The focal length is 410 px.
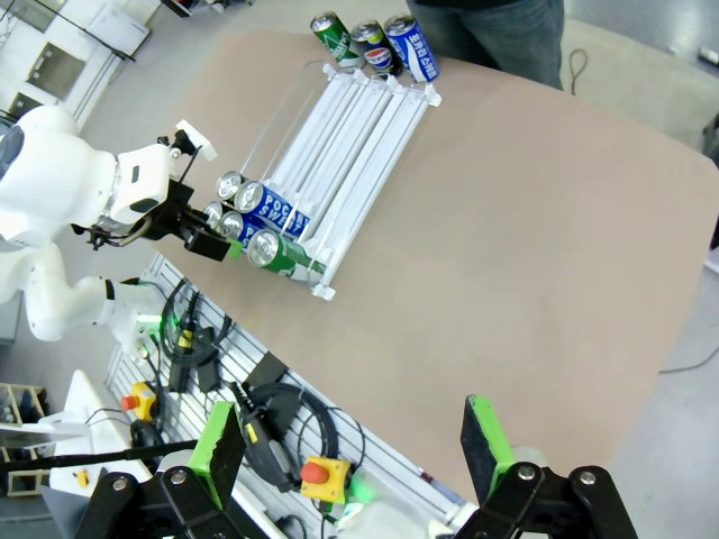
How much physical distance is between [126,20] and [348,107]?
3756 millimetres

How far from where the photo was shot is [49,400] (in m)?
2.80

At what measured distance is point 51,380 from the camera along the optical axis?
9.297ft

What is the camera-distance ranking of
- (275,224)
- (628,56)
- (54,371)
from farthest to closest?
(54,371), (628,56), (275,224)

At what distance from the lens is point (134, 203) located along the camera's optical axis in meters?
0.38

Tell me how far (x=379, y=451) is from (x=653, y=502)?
111.3cm

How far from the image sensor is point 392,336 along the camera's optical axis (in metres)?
0.58

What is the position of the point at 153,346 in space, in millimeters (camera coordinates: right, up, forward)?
(-532, -171, 951)

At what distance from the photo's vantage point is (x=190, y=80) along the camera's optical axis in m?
2.51

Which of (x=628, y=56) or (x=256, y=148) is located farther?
(x=628, y=56)

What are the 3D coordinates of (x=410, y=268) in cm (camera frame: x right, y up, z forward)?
(7.3, 1.6, 58.9)

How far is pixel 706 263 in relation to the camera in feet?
3.44

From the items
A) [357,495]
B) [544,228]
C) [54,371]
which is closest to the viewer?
[544,228]

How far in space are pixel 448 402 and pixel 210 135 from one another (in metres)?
0.76

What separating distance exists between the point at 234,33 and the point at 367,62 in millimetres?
502

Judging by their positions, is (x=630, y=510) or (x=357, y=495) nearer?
(x=357, y=495)

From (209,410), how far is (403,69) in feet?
2.75

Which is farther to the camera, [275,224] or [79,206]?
[275,224]

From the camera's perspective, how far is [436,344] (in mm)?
552

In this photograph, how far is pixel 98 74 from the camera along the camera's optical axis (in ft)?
10.53

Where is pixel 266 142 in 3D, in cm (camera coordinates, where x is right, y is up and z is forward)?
(-18.6, 27.4, 76.8)

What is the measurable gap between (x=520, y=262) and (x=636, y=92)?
1.39m

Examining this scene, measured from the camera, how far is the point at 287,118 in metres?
0.76
